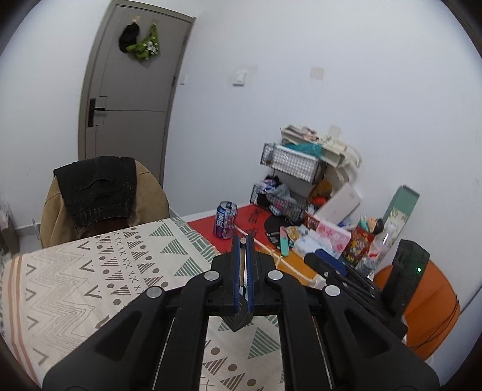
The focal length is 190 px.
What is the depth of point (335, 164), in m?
0.632
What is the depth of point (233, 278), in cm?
7.7
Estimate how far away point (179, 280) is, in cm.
38.2
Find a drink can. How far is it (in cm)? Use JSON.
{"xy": [225, 219], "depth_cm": 55.0}
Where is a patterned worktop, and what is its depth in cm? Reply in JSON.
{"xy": [90, 271], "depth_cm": 30.6}
